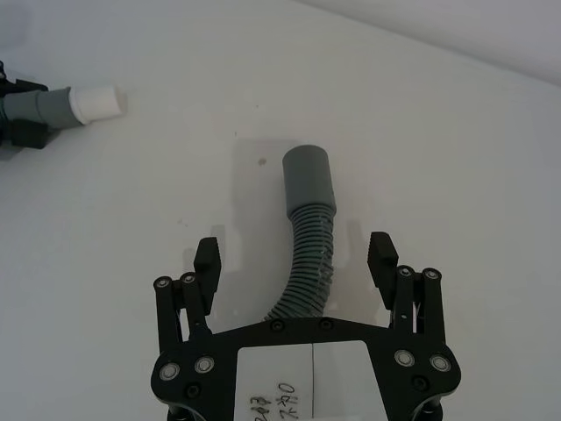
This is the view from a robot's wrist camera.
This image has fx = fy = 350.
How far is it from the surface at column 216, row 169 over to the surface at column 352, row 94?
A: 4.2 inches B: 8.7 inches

A

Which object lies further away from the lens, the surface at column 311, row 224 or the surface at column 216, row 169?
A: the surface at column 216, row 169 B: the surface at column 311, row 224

A

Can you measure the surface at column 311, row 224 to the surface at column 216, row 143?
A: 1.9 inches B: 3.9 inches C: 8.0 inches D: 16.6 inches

B

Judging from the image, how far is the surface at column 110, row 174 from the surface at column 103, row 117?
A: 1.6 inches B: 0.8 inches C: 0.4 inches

A

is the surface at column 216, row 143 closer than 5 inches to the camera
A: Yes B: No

B

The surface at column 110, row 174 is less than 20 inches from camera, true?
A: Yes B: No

A

